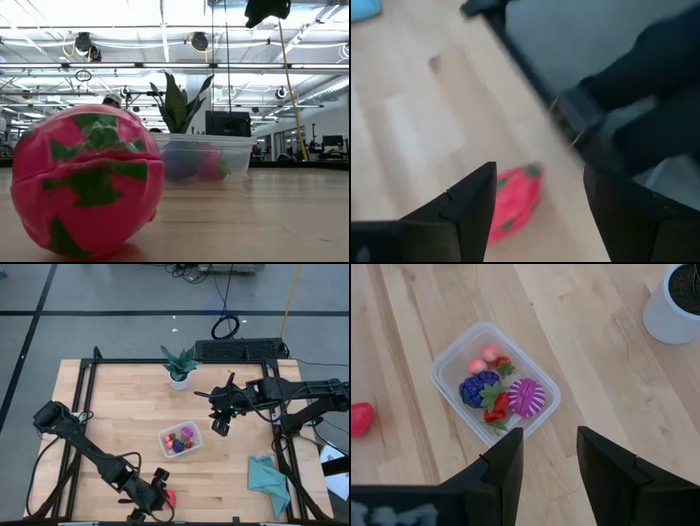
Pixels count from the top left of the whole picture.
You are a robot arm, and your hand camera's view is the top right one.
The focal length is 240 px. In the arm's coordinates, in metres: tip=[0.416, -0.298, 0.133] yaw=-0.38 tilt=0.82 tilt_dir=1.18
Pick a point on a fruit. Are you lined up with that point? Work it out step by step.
Fruit: at (515, 200)
Going straight down, the gripper lands at: (532, 207)
Error right in the image ~ -0.014 m
Error up in the image ~ 0.004 m
Image right, in the arm's axes = (cos(yaw), sin(yaw)) = (cos(-0.38), sin(-0.38)) = (0.929, -0.371)
Image up, in the arm's axes = (-sin(yaw), cos(yaw)) = (0.371, 0.929)
Move = error right * image right + error up * image up = -0.014 * (0.929, -0.371) + 0.004 * (0.371, 0.929) = (-0.012, 0.009) m
Goal = tip + move = (0.416, -0.298) + (-0.012, 0.009) = (0.404, -0.289) m
Distance to move = sqrt((-0.012)**2 + 0.009**2) = 0.015 m
Lined up (within 0.02 m)? 0.015 < 0.02, so yes
